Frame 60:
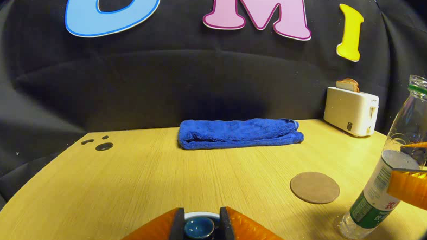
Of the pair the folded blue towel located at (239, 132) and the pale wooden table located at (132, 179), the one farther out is the folded blue towel.
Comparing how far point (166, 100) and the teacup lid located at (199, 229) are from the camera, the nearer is the teacup lid located at (199, 229).
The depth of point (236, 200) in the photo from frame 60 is 24 cm.
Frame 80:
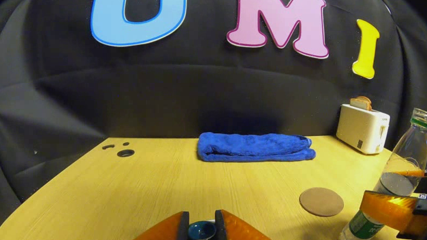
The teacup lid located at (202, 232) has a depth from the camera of 10 cm.
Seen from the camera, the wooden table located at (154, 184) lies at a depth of 33 cm.
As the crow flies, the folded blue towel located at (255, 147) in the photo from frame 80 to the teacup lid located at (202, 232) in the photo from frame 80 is 42 cm.
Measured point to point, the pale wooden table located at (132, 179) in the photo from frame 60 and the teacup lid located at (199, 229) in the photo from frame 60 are 22 cm apart.
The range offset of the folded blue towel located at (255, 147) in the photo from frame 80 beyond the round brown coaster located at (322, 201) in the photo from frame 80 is 25 cm.
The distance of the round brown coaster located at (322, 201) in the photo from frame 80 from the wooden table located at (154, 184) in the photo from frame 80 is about 35 cm.
